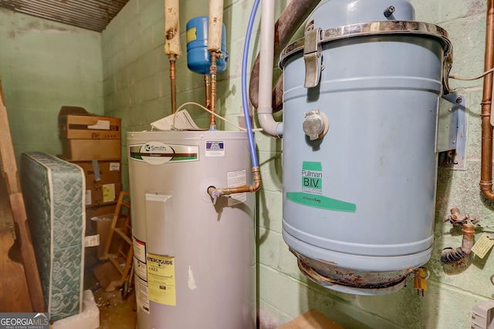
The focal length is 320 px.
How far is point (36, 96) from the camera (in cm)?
264.8
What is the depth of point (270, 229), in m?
1.34
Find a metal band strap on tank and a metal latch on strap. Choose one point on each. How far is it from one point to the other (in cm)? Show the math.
Metal band strap on tank: at (380, 30), depth ≈ 71.2 cm
Metal latch on strap: at (312, 57), depth ≈ 76.4 cm
Gap in the image plane ≈ 14.6 cm
Depth gap = 76.4 − 71.2 = 5.2 cm
Distance = √(gap in the image plane² + depth gap²) = √(14.6² + 5.2²) = 15.5 cm
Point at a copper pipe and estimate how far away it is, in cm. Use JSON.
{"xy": [213, 89], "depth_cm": 132.3}
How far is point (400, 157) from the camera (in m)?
0.73
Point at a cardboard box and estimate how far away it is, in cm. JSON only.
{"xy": [87, 125], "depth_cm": 235.9}
